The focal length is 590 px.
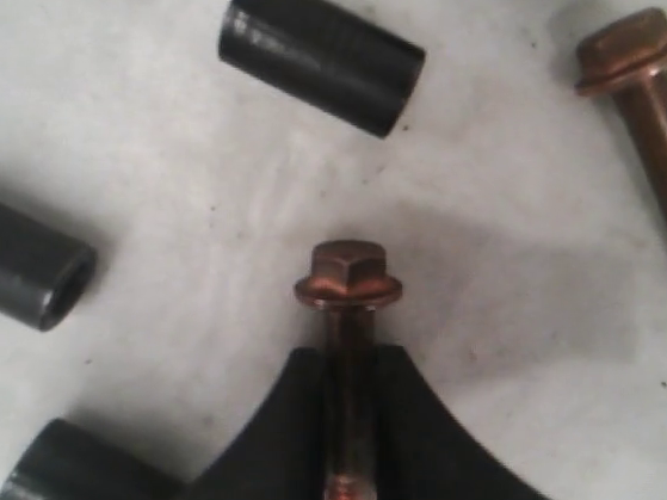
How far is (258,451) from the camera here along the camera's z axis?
80 millimetres

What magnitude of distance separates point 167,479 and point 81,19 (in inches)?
3.68

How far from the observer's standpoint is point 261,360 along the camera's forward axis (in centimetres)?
12.8

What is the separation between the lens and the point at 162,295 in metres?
0.124

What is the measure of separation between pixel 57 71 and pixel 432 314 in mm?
91

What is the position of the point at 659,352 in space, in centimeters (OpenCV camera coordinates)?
(7.3, 2.3, 13.3)

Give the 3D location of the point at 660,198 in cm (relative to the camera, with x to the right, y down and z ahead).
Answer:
(6.8, -1.1, 12.2)

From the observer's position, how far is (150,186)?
121 mm

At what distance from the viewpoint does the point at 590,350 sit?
0.132 meters

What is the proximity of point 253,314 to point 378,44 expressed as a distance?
6.0cm

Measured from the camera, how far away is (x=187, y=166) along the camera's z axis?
4.75 inches

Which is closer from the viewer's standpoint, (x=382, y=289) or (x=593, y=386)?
(x=382, y=289)

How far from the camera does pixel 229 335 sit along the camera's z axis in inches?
4.98

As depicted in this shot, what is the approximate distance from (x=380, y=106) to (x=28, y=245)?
69 millimetres

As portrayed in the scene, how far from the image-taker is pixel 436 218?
0.410ft

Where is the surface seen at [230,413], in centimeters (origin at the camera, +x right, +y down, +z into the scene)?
(-2.2, 3.5, 12.9)

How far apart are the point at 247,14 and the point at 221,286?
5.5 cm

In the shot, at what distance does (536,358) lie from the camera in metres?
0.131

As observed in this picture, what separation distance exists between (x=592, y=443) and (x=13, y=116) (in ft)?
0.463
